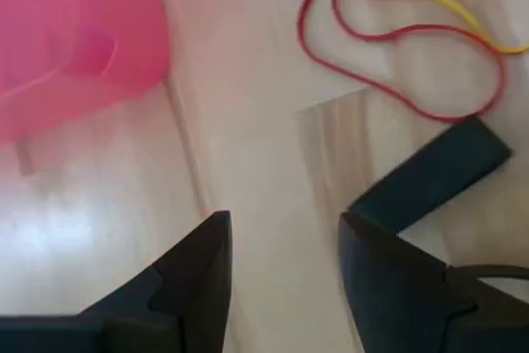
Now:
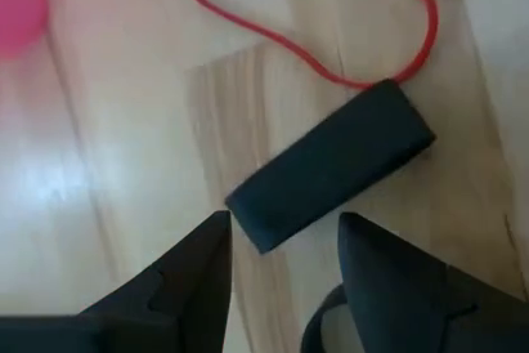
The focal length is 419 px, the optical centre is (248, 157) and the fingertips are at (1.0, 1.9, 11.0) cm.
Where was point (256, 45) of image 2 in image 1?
[360, 91]
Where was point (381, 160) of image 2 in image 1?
[476, 171]
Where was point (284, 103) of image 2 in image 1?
[384, 135]
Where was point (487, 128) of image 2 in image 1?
out of view
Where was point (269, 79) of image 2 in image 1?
[371, 117]
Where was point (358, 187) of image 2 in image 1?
[453, 193]
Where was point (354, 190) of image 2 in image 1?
[450, 195]
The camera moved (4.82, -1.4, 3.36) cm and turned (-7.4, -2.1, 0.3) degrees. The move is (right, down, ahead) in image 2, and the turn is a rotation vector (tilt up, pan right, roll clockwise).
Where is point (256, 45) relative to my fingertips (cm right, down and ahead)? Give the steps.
Match in image 1: (360, 91)
Lens distortion: small
Corrected for the turn = (360, 91) rotated by (7.4, 2.1, -0.3) degrees = (380, 32)
Parallax in x = 380 - 256 = 124 px
Pixels from centre = 380 - 248 = 132 px
Depth = (focal length · move right - pixels from centre · move ahead) / parallax = (419 · 4.82 - 132 · 3.36) / 124 = (2019.58 - 443.52) / 124 = 1576.06 / 124 = 12.7 cm
Right of the camera = (x - centre x) · depth / focal length = (256 - 248) · 12.7 / 419 = 0.2 cm
Down from the camera = (y - centre y) · depth / focal length = (45 - 157) · 12.7 / 419 = -3.4 cm
Offset = (right, down, depth) - fingertips = (0.2, -3.4, 12.7) - (1.0, 1.9, 11.0) = (-0.8, -5.3, 1.7) cm
Would closing now pinch that exact spot? no
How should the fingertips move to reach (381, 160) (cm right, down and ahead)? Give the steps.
Match in image 1: (476, 171)
Lens distortion: small
Corrected for the turn = (476, 171) rotated by (7.4, 2.1, -0.3) degrees = (497, 115)
Parallax in x = 497 - 381 = 116 px
Pixels from centre = 497 - 248 = 249 px
Depth = (focal length · move right - pixels from centre · move ahead) / parallax = (419 · 4.82 - 249 · 3.36) / 116 = (2019.58 - 836.64) / 116 = 1182.94 / 116 = 10.2 cm
Right of the camera = (x - centre x) · depth / focal length = (381 - 248) · 10.2 / 419 = 3.2 cm
Down from the camera = (y - centre y) · depth / focal length = (160 - 157) · 10.2 / 419 = 0.1 cm
Offset = (right, down, depth) - fingertips = (3.2, 0.1, 10.2) - (1.0, 1.9, 11.0) = (2.2, -1.8, -0.8) cm
Would closing now pinch that exact spot? no
